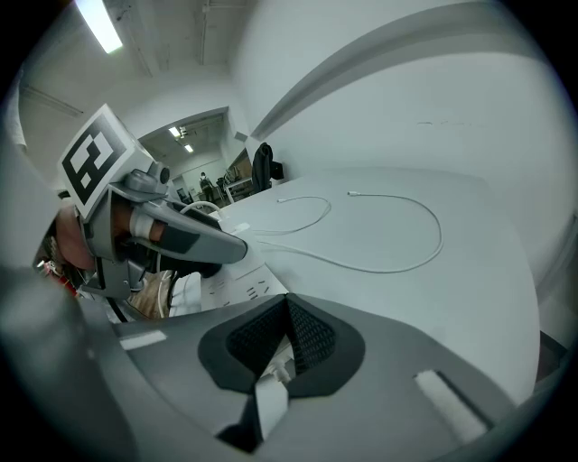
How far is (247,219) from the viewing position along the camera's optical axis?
434mm

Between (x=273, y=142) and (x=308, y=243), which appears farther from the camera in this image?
(x=273, y=142)

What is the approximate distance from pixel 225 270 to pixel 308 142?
4.737 feet

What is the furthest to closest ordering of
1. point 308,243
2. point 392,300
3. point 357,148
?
point 357,148 > point 308,243 > point 392,300

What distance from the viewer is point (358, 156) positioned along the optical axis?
0.854m

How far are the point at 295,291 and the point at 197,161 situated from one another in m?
6.256

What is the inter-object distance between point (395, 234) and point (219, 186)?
531.6 centimetres

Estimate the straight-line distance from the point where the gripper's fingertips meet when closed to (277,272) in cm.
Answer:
9.3

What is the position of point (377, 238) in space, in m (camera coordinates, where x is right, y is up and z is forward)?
(0.144, -0.015, 0.198)

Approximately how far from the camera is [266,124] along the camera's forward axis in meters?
1.729

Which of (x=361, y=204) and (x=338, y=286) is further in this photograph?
(x=361, y=204)

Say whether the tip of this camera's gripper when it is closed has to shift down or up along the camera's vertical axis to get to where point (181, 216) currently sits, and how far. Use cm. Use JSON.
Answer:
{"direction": "up", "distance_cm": 6.4}

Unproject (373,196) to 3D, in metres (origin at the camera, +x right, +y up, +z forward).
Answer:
(0.236, 0.093, 0.342)

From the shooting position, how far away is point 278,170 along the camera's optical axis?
1821mm

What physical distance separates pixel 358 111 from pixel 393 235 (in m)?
0.983

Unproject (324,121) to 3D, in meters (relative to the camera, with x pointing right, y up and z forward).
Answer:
(0.299, 0.914, 0.956)

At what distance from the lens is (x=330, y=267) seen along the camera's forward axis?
179 millimetres

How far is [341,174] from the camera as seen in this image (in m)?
0.696

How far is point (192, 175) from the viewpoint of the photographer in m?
4.524

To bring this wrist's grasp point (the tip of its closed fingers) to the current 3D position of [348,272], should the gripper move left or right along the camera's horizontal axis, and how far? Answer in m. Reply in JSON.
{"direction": "right", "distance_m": 0.083}

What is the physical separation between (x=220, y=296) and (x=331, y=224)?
9.21 inches

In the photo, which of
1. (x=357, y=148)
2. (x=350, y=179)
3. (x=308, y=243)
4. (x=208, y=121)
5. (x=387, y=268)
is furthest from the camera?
(x=208, y=121)

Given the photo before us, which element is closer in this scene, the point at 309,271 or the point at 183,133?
the point at 309,271

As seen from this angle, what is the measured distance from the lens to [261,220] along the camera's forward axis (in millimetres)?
398

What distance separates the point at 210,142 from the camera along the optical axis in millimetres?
4371

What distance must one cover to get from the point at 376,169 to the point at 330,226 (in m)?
0.634

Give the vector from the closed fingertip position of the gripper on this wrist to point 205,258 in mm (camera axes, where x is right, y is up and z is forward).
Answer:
(-67, 27, 2)
